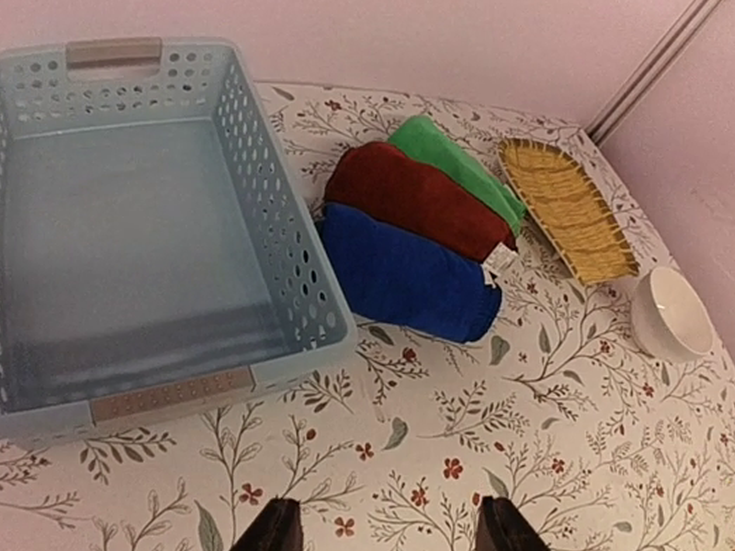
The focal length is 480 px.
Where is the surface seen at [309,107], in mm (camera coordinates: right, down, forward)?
(-63, -180, 492)

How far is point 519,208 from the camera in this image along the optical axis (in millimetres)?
455

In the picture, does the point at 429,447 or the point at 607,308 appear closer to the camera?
the point at 429,447

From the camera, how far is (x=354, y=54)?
502mm

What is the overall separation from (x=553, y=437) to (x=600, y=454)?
6.0 cm

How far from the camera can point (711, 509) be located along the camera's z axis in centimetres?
39.0

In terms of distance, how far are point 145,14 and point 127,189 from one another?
0.173m

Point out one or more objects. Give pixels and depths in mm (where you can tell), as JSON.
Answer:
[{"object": "yellow wicker tray", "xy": [565, 208], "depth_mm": 561}, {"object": "light blue plastic basket", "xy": [290, 250], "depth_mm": 310}, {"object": "white bowl", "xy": [672, 314]}]

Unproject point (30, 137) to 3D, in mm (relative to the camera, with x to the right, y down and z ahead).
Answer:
(-289, -117, 329)

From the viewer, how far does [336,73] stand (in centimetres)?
52.0

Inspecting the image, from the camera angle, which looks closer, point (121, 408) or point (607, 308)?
point (121, 408)

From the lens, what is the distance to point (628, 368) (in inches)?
18.03

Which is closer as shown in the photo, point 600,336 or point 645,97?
point 600,336

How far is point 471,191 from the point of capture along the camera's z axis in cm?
42.2

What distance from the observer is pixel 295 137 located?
17.96 inches

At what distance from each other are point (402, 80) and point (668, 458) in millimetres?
535

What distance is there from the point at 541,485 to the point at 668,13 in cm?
71.1

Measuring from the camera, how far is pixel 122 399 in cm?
19.0
